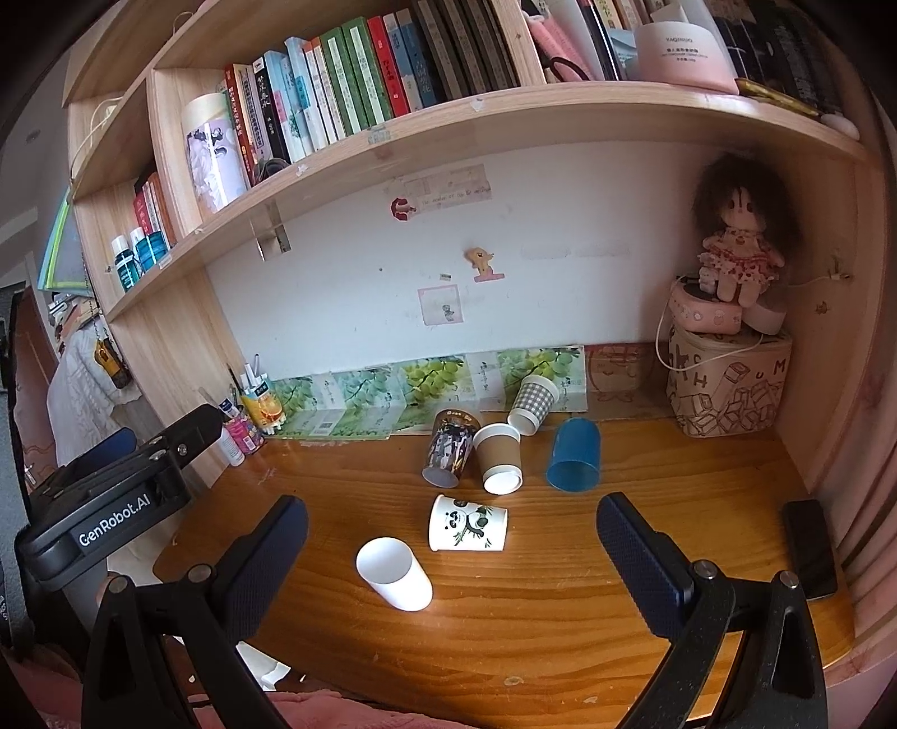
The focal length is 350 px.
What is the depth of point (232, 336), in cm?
73.2
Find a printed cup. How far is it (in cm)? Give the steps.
Location: (459, 525)
Edge pixels: (429, 521), (506, 532)
Size in the image = √((506 - 429)² + (532 - 521)²) = 78 px
Real size ≈ 8.9 cm
Distance from the camera = focal length × real size / size in the image = 350 × 8.9 / 78 = 39.9 cm
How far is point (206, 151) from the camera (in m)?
0.235
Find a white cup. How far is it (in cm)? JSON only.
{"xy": [387, 563], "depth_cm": 33.4}
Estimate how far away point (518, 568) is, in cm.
37.2
